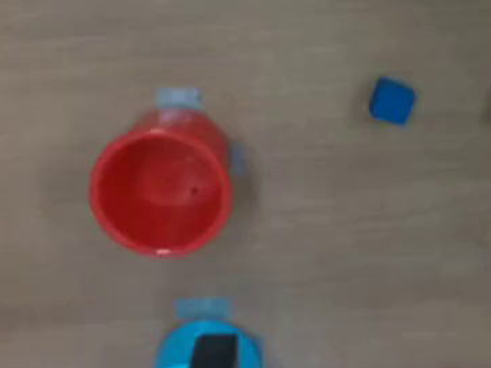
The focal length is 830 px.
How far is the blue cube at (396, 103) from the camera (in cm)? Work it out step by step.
True span ≈ 3.0 cm
Edge pixels: (372, 94), (412, 109)
Span in the image = √((412 − 372)² + (109 − 94)²) = 43 px
Distance = focal length × true span / span in the image = 830 × 3.0 / 43 = 57.9 cm
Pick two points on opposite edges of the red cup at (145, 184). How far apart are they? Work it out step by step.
True span ≈ 9.3 cm
Edge pixels: (90, 188), (229, 178)
Span in the image = √((229 − 90)² + (188 − 178)²) = 139 px
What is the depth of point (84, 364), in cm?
68.5
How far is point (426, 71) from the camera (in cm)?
61.5
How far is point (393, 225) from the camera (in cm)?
64.9
